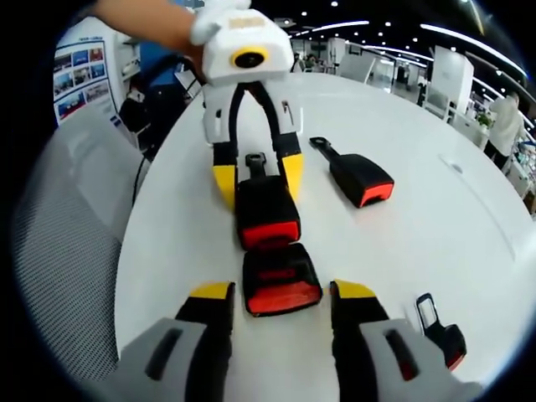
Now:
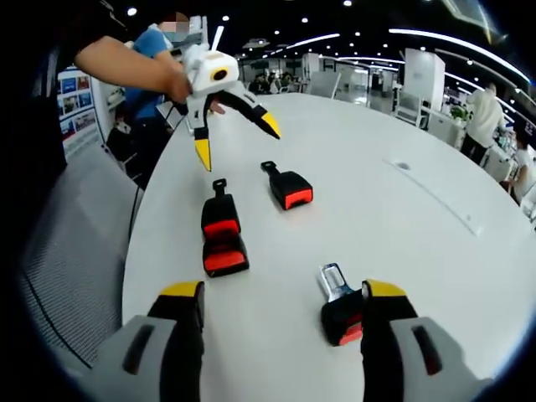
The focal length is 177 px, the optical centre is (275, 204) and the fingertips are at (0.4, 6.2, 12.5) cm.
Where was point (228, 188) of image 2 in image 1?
[269, 167]
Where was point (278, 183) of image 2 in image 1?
[349, 171]
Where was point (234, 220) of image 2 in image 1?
[294, 222]
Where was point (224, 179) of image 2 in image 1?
[263, 154]
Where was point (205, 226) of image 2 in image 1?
[245, 228]
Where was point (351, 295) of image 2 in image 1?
[443, 333]
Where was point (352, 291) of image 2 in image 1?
[443, 328]
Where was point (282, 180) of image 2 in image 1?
[353, 167]
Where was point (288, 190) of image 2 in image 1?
[366, 182]
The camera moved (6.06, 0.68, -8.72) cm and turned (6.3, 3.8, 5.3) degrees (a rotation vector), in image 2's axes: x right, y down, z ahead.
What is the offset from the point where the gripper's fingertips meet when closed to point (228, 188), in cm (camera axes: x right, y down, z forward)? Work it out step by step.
In image 1: (269, 167)
Lens distortion: small
Corrected for the turn = (269, 167) rotated by (-6.3, -3.8, -5.3) degrees = (255, 188)
Parallax in x = 255 - 228 = 27 px
Pixels from centre = 255 - 275 = -20 px
Depth = (focal length * move right - pixels from centre * move ahead) / parallax = (177 * 6.06 - (-20) * (-8.72)) / 27 = (1072.62 - 174.4) / 27 = 898.22 / 27 = 33.3 cm
Right of the camera ≈ -9.1 cm
Down from the camera ≈ -3.0 cm
From the fingertips = (right, down, depth) - fingertips = (-9.1, -3.0, 33.3) - (0.4, 6.2, 12.5) = (-9.5, -9.2, 20.8) cm
Between the fingers? no
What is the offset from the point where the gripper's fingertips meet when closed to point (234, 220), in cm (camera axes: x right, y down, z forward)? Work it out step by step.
In image 1: (294, 222)
Lens distortion: small
Corrected for the turn = (294, 222) rotated by (-6.3, -3.8, -5.3) degrees = (285, 240)
Parallax in x = 285 - 234 = 51 px
Pixels from centre = 285 - 275 = 10 px
Depth = (focal length * move right - pixels from centre * move ahead) / parallax = (177 * 6.06 - 10 * (-8.72)) / 51 = (1072.62 - (-87.2)) / 51 = 1159.82 / 51 = 22.7 cm
Right of the camera = (x - centre x) * depth / focal length = (234 - 275) * 22.7 / 177 = -5.3 cm
Down from the camera = (y - centre y) * depth / focal length = (220 - 204) * 22.7 / 177 = 2.1 cm
From the fingertips = (right, down, depth) - fingertips = (-5.3, 2.1, 22.7) - (0.4, 6.2, 12.5) = (-5.7, -4.1, 10.2) cm
Between the fingers? no
